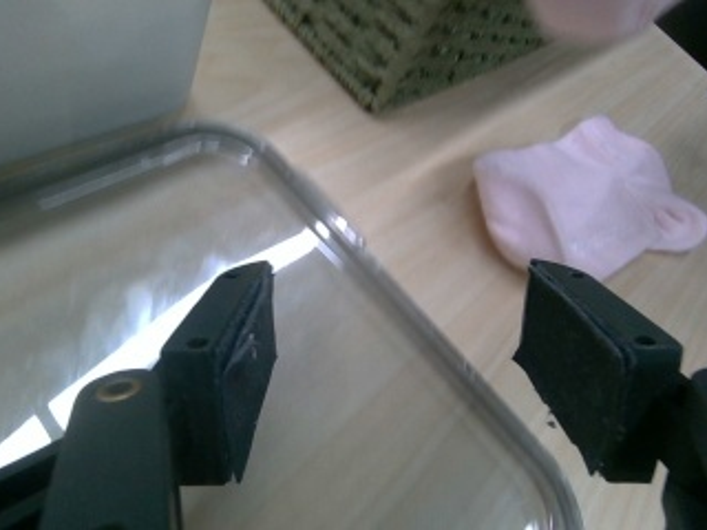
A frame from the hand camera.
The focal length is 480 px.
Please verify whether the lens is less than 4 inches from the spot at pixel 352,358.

nope

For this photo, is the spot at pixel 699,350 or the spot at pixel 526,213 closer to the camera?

spot at pixel 526,213

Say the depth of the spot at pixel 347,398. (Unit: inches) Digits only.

6.0

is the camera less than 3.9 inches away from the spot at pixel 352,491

nope

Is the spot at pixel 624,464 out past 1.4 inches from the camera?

yep

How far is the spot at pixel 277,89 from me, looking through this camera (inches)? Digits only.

8.3

